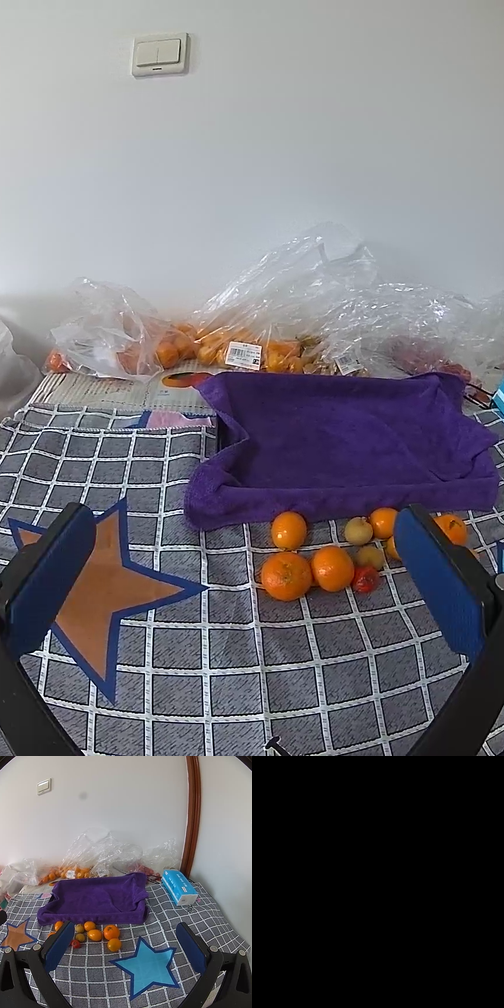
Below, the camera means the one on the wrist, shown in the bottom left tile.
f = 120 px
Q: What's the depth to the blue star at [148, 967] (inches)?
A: 8.8
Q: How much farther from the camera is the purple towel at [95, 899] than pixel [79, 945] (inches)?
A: 6.4
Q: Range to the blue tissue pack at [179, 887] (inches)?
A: 15.6
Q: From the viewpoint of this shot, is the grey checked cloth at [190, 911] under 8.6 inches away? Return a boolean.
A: false
